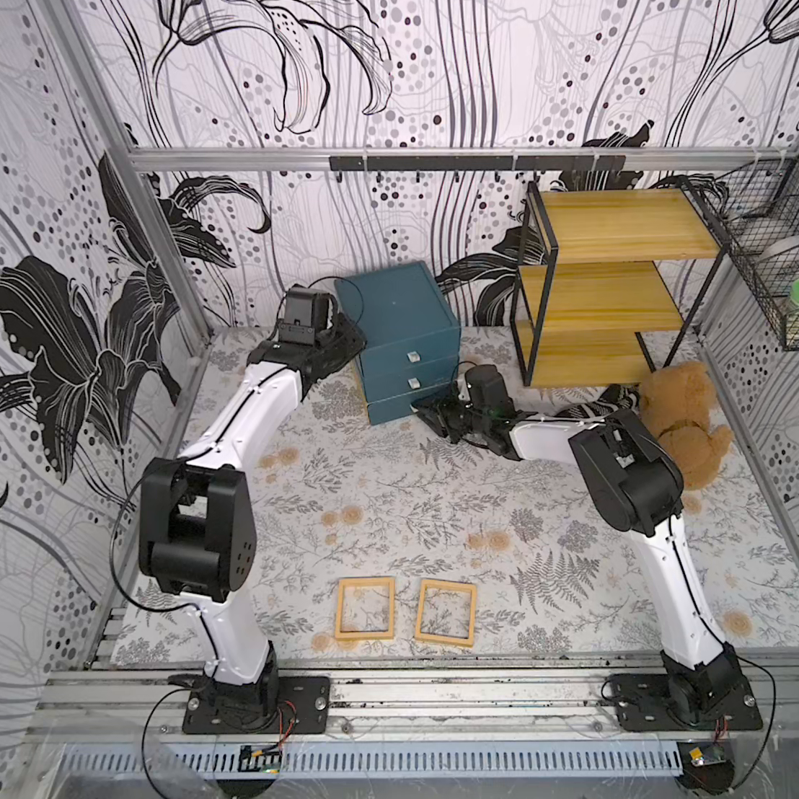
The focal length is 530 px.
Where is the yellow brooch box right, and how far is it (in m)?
(447, 610), 0.840 m
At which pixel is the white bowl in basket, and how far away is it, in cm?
(779, 245), 83.5 cm
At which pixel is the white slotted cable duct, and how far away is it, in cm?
(78, 761), 72.0 cm
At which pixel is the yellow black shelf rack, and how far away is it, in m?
(609, 284), 1.082 m
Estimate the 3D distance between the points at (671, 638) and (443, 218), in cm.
81.0
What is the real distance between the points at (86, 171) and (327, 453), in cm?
62.4
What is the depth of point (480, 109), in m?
0.895
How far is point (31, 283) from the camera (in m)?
0.730
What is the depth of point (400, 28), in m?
0.802
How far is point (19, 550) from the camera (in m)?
0.731
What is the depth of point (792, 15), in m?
0.792
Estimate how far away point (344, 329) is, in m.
0.820
